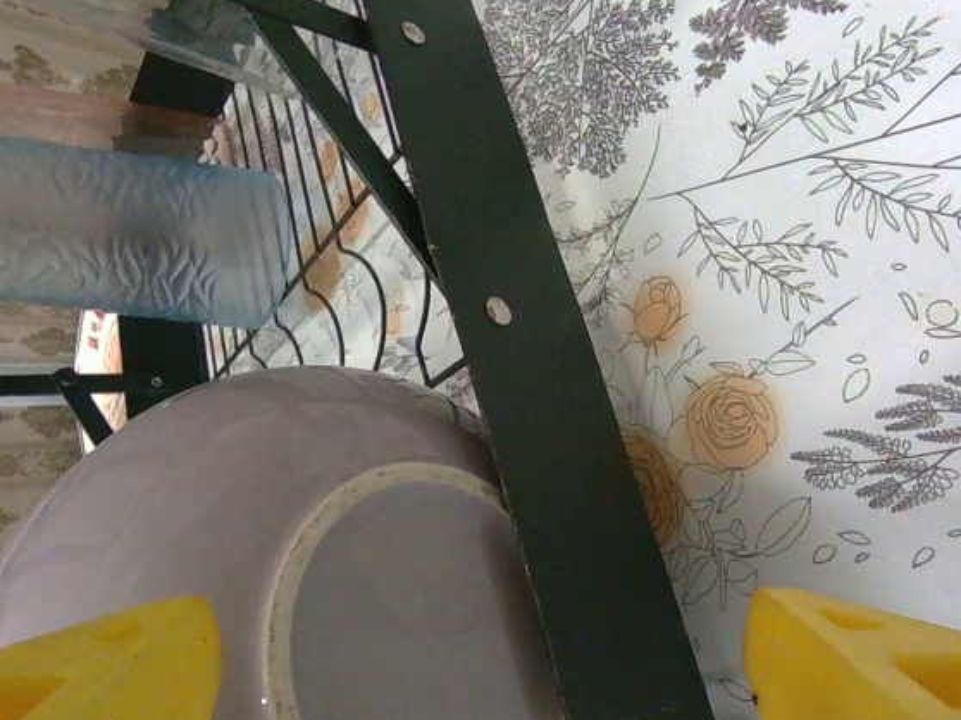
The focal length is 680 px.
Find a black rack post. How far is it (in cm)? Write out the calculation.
Location: (512, 369)
Edge pixels: (321, 7), (714, 719)
Size in pixels = sqrt((714 - 321)^2 + (719 - 7)^2) = 813 px
Physical size ≈ 21.9 cm
Depth = focal length * physical size / size in pixels = 680 * 21.9 / 813 = 18.3 cm
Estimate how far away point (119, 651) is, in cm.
7.4
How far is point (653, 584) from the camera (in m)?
0.172
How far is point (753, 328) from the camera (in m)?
0.178
